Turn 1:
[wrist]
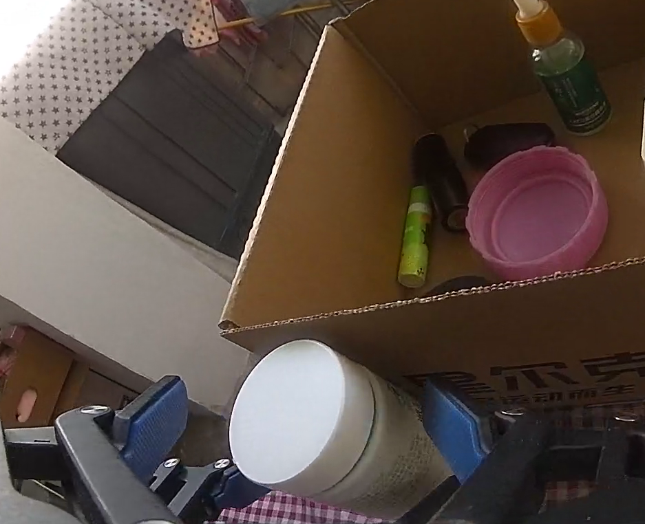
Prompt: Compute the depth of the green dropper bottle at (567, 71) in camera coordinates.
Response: 0.236 m

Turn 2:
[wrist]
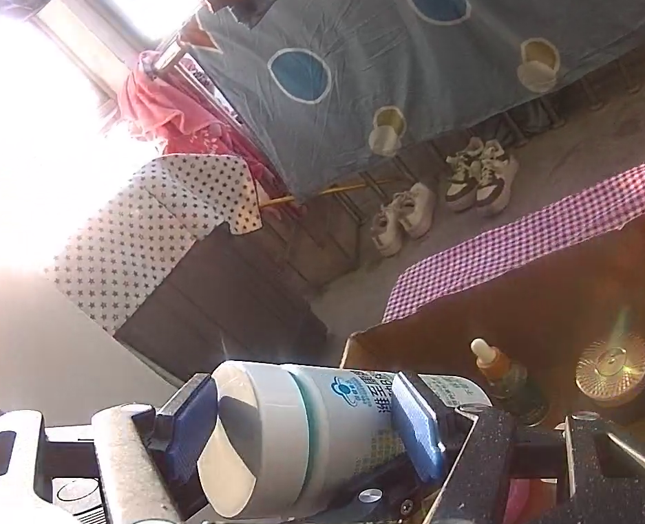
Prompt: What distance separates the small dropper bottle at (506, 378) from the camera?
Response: 0.352 m

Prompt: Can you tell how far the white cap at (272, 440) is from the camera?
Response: 0.119 m

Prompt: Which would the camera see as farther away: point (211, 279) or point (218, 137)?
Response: point (218, 137)

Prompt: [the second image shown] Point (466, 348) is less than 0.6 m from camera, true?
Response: yes

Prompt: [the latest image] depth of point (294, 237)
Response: 1.995 m

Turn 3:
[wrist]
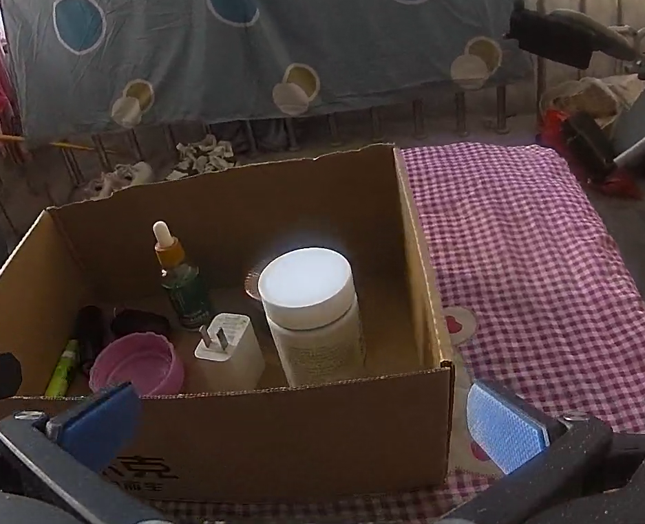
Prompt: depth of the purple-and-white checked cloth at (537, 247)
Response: 0.425 m

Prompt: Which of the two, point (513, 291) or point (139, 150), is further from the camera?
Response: point (139, 150)

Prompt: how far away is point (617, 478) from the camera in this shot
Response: 0.073 m

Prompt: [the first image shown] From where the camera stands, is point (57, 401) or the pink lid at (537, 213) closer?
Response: the pink lid at (537, 213)

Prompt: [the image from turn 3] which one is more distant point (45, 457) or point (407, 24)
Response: point (407, 24)

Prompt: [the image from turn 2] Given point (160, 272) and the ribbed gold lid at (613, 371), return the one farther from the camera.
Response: point (160, 272)

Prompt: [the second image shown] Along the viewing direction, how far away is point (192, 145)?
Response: 1.886 m

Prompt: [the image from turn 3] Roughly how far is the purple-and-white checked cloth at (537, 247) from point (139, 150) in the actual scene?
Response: 1.669 m

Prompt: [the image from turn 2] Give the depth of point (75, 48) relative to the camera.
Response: 1.944 m

